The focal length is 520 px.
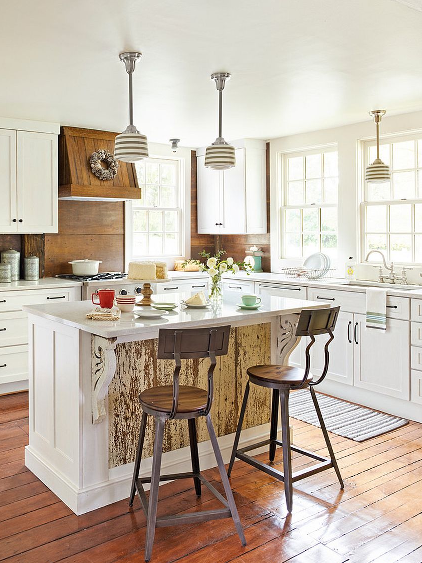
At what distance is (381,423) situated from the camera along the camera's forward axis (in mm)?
4157

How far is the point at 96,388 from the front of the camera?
108 inches

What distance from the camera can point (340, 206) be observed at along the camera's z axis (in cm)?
549

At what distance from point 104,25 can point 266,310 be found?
1.83 metres

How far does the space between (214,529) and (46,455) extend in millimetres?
1154

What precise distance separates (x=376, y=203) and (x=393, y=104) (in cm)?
105

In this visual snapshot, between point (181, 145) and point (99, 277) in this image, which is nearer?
point (99, 277)

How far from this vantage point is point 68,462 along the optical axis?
2871 mm

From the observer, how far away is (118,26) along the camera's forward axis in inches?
109

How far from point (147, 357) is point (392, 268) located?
9.31 feet

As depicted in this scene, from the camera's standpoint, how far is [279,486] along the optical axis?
3085 mm

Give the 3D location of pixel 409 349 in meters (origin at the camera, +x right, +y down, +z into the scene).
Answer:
(1.59, 0.54, 4.20)

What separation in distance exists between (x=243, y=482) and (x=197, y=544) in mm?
695

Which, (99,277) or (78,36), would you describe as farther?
(99,277)

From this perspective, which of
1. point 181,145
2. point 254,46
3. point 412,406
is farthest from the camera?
point 181,145

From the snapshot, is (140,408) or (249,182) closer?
(140,408)

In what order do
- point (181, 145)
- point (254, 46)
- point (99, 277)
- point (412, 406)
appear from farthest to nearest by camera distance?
point (181, 145) → point (99, 277) → point (412, 406) → point (254, 46)

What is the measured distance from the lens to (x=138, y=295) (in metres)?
5.03

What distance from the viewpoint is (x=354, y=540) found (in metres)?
2.51

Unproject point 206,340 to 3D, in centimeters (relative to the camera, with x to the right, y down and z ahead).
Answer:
(-2, 27, 242)

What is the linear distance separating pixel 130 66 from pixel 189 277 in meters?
3.13

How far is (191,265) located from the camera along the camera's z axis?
6.51 meters

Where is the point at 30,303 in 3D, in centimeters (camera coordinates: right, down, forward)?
(-171, 21, 496)
